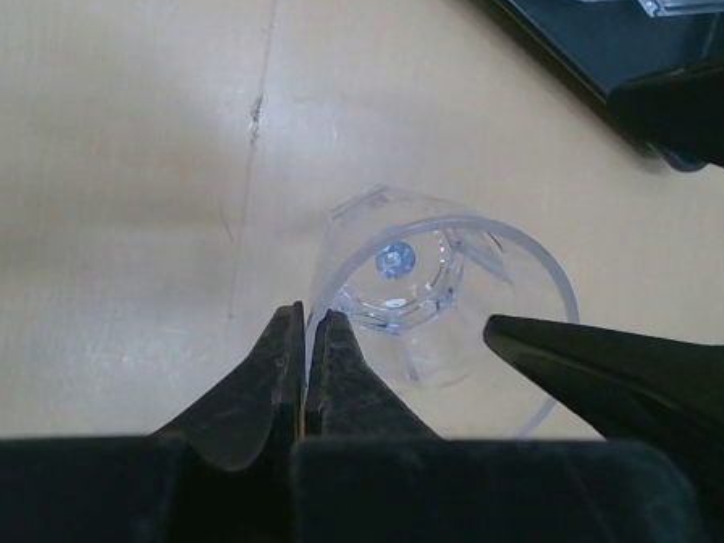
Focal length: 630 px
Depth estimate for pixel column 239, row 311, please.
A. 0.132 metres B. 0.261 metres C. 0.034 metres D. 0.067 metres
B
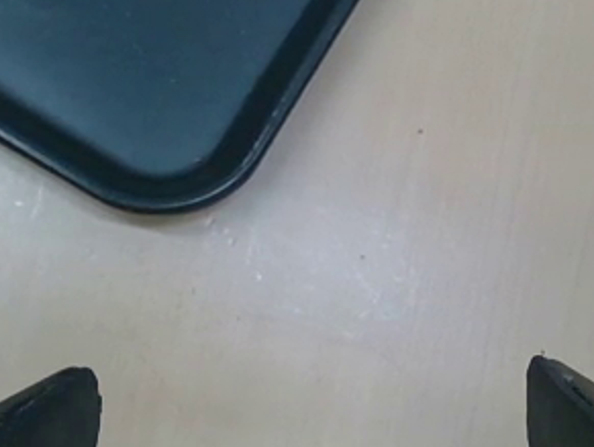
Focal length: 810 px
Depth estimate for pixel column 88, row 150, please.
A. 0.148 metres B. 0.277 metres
B
